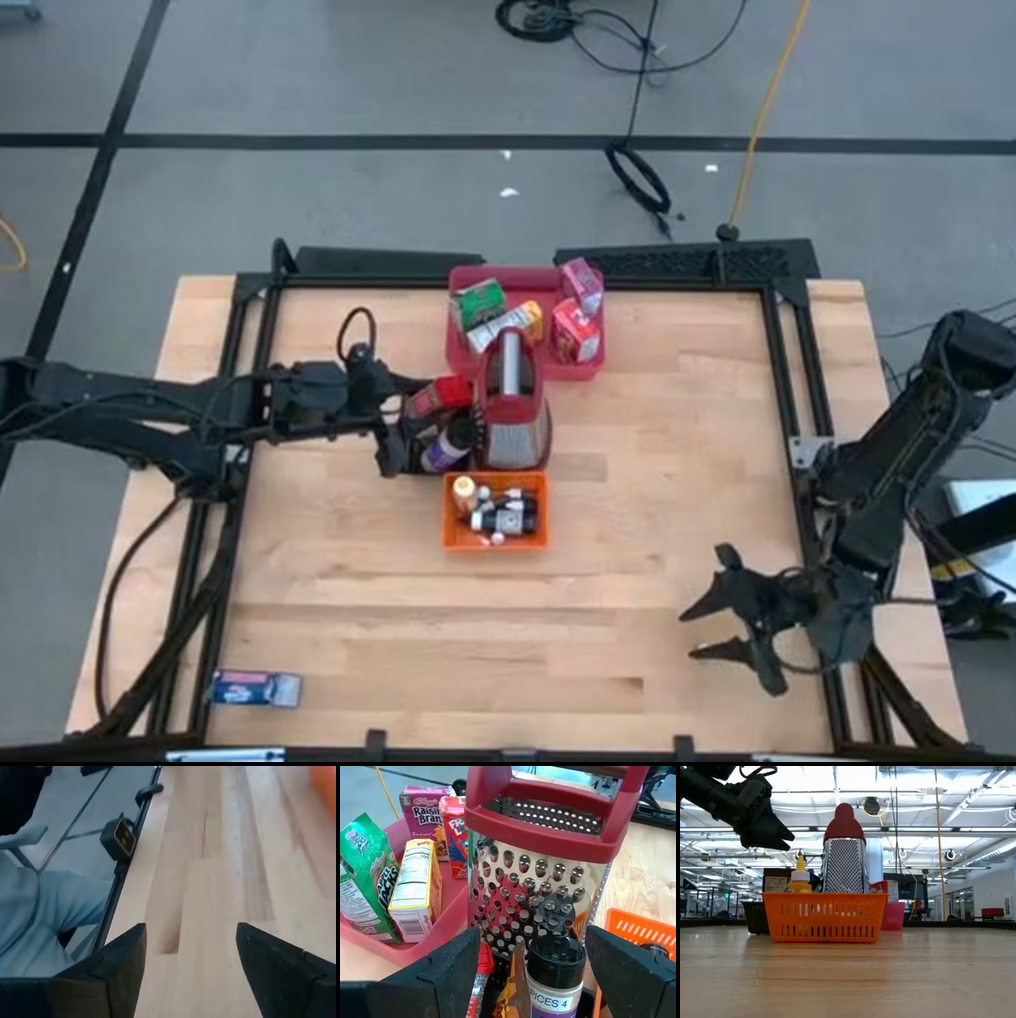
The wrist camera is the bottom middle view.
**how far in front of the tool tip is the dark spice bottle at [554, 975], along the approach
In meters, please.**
approximately 0.035 m

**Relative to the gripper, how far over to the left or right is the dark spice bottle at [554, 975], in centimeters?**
2.1 cm right

